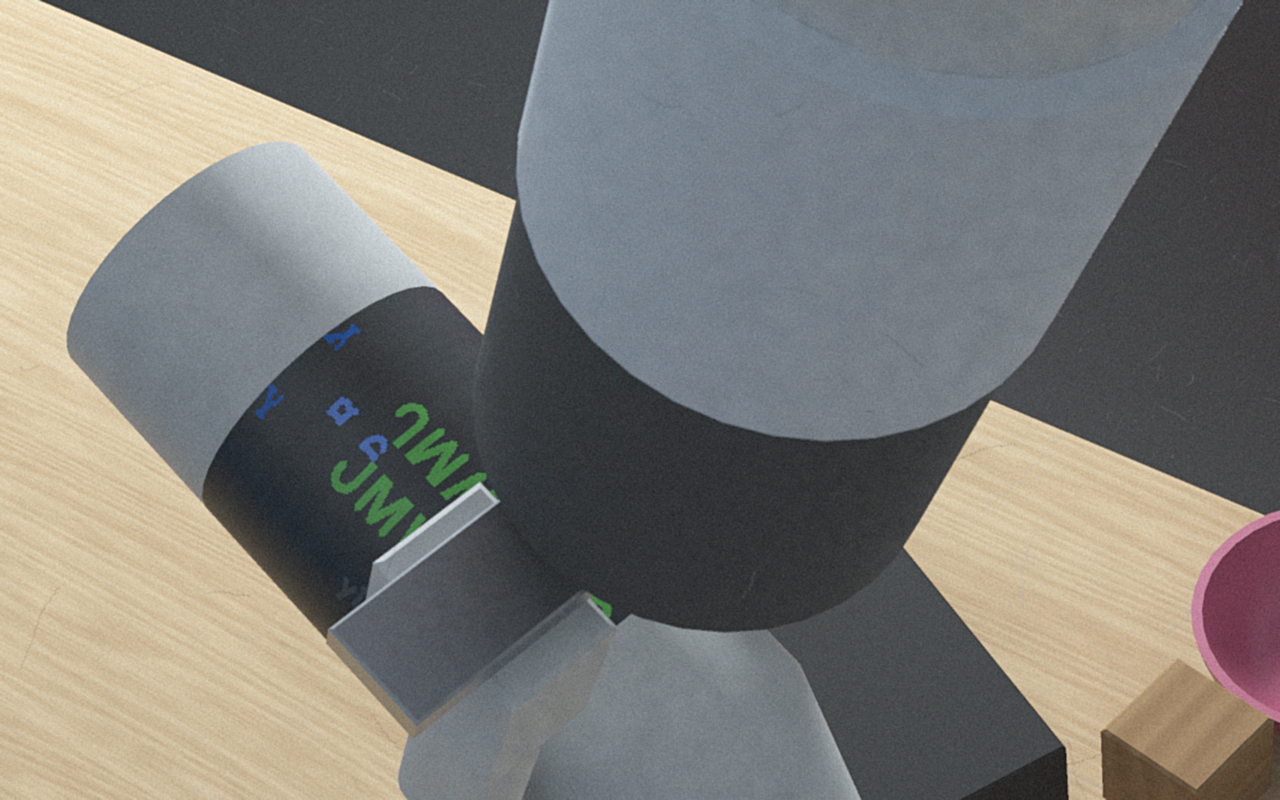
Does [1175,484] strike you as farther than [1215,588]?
Yes

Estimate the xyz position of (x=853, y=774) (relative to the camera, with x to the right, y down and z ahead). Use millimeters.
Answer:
(59, 103, 776)

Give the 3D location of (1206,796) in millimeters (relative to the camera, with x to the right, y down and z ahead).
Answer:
(151, 106, 754)

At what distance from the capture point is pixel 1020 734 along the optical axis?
0.78 meters

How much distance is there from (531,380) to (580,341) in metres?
0.02

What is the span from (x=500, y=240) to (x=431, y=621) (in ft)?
1.94

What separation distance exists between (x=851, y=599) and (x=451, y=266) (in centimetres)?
22.9

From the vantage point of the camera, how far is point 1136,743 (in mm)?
762

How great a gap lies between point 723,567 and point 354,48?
1797 millimetres

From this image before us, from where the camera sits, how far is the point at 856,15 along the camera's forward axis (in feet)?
0.92

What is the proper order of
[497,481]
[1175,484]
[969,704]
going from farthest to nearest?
[1175,484], [969,704], [497,481]

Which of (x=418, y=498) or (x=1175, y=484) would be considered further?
(x=1175, y=484)

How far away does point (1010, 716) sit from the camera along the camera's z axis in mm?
782

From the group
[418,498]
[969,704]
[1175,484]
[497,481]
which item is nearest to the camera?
[497,481]

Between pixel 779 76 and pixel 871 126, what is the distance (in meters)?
0.01

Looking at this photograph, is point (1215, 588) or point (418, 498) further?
point (1215, 588)

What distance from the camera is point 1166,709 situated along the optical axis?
2.522 feet

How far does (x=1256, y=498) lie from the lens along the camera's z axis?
172.1 cm

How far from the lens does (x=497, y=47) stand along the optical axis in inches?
83.52

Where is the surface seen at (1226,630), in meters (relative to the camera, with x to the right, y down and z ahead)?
(0.167, 0.066, 0.808)

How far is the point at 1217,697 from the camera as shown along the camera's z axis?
0.77 meters

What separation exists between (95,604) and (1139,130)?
0.64m

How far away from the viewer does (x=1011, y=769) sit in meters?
0.77
